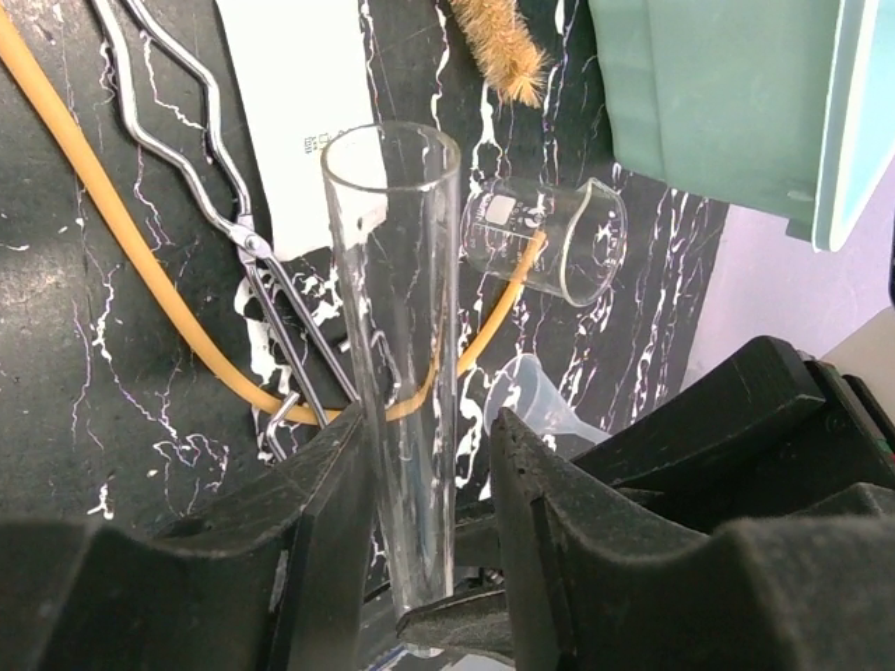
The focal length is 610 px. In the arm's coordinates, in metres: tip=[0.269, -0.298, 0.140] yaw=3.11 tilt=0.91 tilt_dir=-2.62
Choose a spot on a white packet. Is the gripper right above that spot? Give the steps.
White packet: at (306, 98)
Spot straight below the gripper: (190, 290)
Offset right in the image ≈ 0.054 m
Offset up in the image ≈ 0.064 m
Image right, in the arm's axes = (cos(yaw), sin(yaw)) = (cos(3.11), sin(3.11)) = (-1.000, 0.032)
Image up, in the arm's axes = (-sin(yaw), cos(yaw)) = (-0.032, -1.000)
Move = offset right * image right + offset up * image up = 0.054 * (-1.000, 0.032) + 0.064 * (-0.032, -1.000) = (-0.056, -0.062) m
Goal = tip + move = (0.269, -0.298) + (-0.056, -0.062) = (0.213, -0.360) m
Distance to move = sqrt((-0.056)^2 + (-0.062)^2) = 0.084 m
Lined up (within 0.02 m)? 0.084 >= 0.02, so no
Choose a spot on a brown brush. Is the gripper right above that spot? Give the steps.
Brown brush: at (505, 48)
Spot straight below the gripper: (190, 290)
Offset right in the image ≈ 0.153 m
Offset up in the image ≈ 0.081 m
Image right, in the arm's axes = (cos(yaw), sin(yaw)) = (cos(3.11), sin(3.11)) = (-1.000, 0.032)
Image up, in the arm's axes = (-sin(yaw), cos(yaw)) = (-0.032, -1.000)
Move = offset right * image right + offset up * image up = 0.153 * (-1.000, 0.032) + 0.081 * (-0.032, -1.000) = (-0.156, -0.076) m
Goal = tip + move = (0.269, -0.298) + (-0.156, -0.076) = (0.113, -0.374) m
Distance to move = sqrt((-0.156)^2 + (-0.076)^2) = 0.174 m
Lined up (within 0.02 m)? 0.174 >= 0.02, so no
